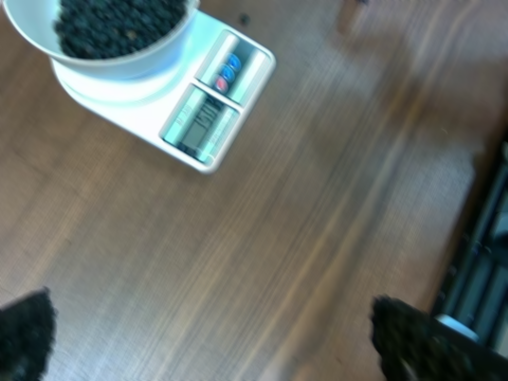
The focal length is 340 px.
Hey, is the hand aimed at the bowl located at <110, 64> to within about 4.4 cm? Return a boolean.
false
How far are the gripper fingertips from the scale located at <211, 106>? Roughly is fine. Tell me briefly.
I'd put it at 28 cm.
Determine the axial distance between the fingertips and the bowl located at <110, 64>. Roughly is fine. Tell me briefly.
21 cm.
